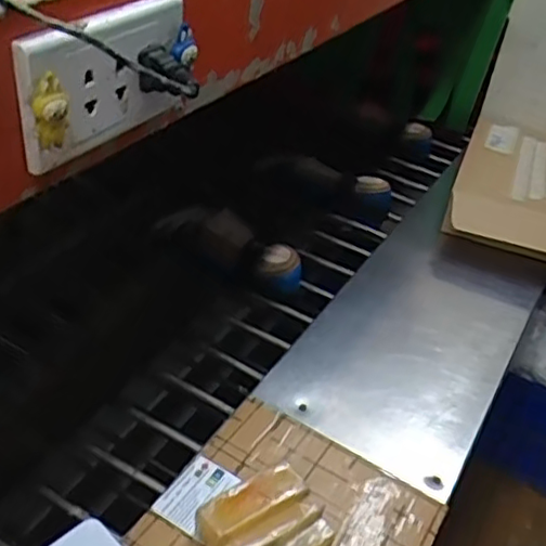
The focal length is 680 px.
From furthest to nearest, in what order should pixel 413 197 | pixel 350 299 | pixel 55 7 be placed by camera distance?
pixel 413 197, pixel 350 299, pixel 55 7

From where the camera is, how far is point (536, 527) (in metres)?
1.613

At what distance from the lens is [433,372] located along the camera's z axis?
0.837m

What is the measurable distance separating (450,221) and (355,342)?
29.1 centimetres

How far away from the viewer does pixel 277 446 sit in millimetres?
697

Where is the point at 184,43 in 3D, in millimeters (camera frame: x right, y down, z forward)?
(-51, -133, 395)

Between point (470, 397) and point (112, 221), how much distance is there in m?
0.667

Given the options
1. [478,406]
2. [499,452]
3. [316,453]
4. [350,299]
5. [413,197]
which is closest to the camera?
[316,453]

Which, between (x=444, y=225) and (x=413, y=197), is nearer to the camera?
(x=444, y=225)

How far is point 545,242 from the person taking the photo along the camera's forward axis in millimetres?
975

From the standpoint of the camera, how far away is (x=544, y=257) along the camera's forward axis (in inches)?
39.51

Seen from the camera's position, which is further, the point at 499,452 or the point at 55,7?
the point at 499,452

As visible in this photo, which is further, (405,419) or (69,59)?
(405,419)

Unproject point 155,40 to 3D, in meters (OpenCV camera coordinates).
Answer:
(-0.066, -0.132, 0.385)

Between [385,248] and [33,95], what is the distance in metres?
0.826

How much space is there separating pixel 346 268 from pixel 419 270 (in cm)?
11.5

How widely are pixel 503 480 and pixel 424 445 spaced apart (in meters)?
1.062

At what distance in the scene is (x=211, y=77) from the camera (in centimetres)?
46.8

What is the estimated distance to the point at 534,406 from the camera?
60.44 inches

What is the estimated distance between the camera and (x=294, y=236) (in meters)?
1.120

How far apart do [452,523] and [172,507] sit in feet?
3.893

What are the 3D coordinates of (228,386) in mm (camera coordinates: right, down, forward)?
(-75, 192, 1155)

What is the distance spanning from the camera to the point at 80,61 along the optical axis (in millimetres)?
345
